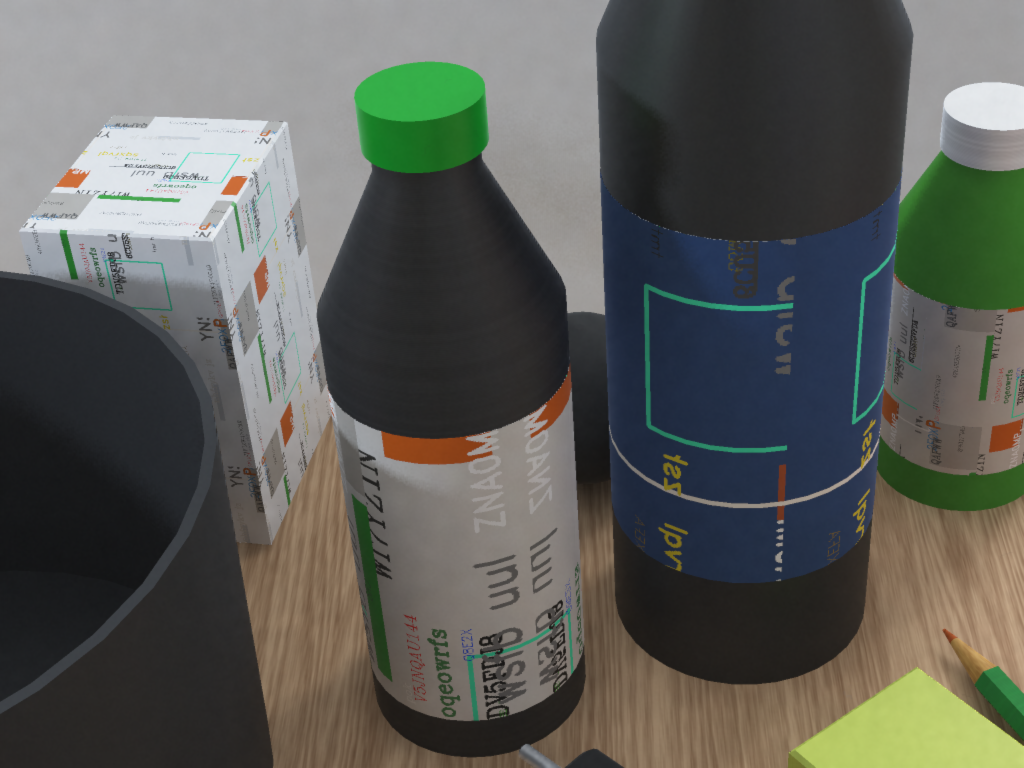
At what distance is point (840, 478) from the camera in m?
0.45

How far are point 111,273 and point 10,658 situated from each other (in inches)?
4.77

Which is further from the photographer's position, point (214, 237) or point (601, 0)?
point (601, 0)

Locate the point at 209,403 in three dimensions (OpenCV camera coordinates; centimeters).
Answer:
(-7.5, 0.5, 42.1)

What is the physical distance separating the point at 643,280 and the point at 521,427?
0.05m

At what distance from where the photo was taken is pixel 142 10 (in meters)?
0.76

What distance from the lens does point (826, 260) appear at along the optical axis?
0.41 meters

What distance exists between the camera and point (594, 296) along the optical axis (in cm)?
84.0

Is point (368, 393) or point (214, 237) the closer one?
point (368, 393)

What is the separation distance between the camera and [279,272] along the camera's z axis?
0.54m

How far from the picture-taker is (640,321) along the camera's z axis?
16.96 inches

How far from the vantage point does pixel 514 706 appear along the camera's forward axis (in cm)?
46.4

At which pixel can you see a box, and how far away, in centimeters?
(206, 281), 49.0 centimeters

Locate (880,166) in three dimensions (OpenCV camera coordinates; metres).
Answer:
(0.088, -0.052, 0.402)

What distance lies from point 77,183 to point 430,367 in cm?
17.3

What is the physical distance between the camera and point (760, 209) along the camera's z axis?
39.5 cm

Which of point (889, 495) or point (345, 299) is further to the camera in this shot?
point (889, 495)

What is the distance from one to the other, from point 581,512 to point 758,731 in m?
0.11
